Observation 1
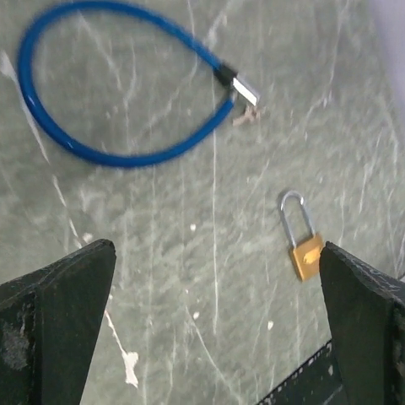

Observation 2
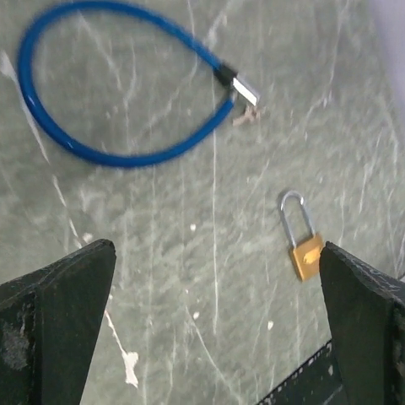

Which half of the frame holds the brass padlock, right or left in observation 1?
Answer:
right
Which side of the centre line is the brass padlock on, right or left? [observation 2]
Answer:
right
